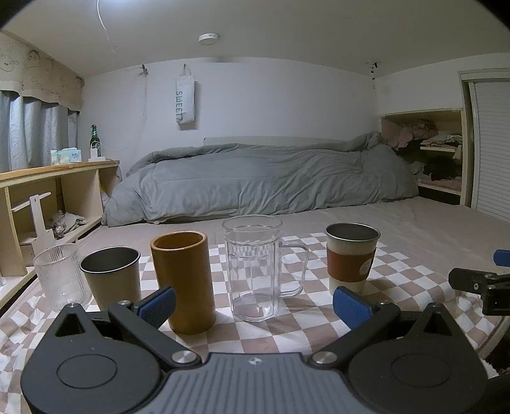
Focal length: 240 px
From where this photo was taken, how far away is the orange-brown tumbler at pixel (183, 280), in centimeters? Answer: 25.8
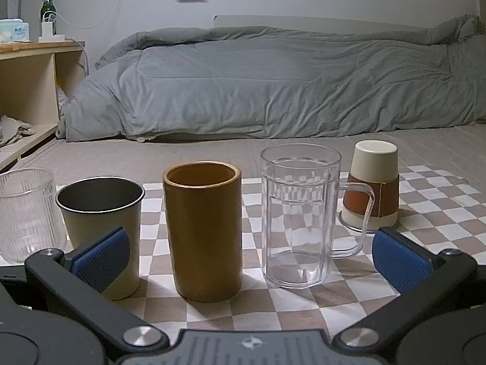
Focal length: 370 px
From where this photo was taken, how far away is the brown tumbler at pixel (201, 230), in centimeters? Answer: 30.4
